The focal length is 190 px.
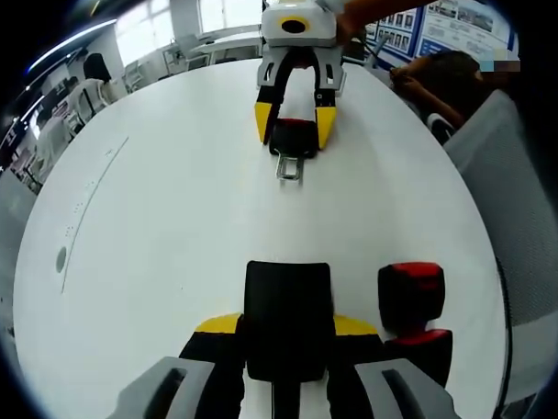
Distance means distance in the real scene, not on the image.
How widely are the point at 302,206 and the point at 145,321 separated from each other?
174 millimetres

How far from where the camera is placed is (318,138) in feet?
0.640

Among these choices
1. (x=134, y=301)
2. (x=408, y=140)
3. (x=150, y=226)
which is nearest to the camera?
(x=134, y=301)

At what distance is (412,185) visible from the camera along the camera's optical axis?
7.21 inches

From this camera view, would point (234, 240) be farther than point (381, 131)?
No

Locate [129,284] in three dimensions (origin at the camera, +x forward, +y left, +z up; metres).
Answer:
(0.132, 0.141, -0.067)

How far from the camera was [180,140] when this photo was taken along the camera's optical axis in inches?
9.51

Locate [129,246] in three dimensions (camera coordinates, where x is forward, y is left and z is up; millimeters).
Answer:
(153, 153, -35)

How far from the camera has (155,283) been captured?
13.4 cm

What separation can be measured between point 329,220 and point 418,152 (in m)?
0.189

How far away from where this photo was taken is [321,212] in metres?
0.166

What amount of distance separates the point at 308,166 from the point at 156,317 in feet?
0.664

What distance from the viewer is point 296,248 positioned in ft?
0.488

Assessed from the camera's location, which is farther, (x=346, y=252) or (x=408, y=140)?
(x=408, y=140)

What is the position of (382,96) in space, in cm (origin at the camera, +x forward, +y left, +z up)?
(31.9, -21.5, 24.3)

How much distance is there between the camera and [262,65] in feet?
0.601

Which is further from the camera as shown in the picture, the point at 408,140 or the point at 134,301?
the point at 408,140

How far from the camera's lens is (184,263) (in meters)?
0.144

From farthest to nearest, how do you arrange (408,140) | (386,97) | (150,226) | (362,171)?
(386,97) > (408,140) > (362,171) > (150,226)

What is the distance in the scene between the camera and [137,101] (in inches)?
16.35

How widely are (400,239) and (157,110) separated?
483 millimetres

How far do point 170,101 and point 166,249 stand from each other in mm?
375

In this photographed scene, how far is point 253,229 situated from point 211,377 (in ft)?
0.400
